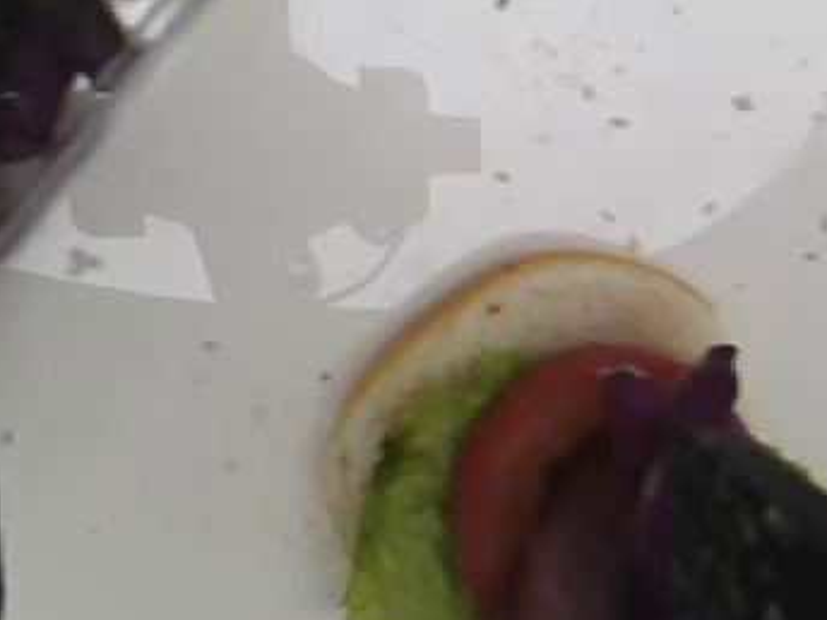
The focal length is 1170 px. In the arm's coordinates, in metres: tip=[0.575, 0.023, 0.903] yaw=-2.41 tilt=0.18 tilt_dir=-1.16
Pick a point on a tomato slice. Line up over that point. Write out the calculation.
Tomato slice: at (549, 409)
Going straight down, the gripper lands at: (297, 278)
Gap right in the image: about 0.044 m
Gap up in the image: about -0.019 m
Image right, in the arm's axes = (cos(yaw), sin(yaw)) = (cos(-2.41), sin(-2.41)) = (-0.744, -0.668)
Image up, in the arm's axes = (-sin(yaw), cos(yaw)) = (0.668, -0.744)
Move = gap right * image right + gap up * image up = 0.044 * (-0.744, -0.668) + (-0.019) * (0.668, -0.744) = (-0.045, -0.015) m
New position = tip + move = (0.575, 0.023) + (-0.045, -0.015) = (0.530, 0.008) m
Distance to move = sqrt((-0.045)^2 + (-0.015)^2) = 0.047 m
Lined up already (within 0.02 m)? 0.047 >= 0.02, so no
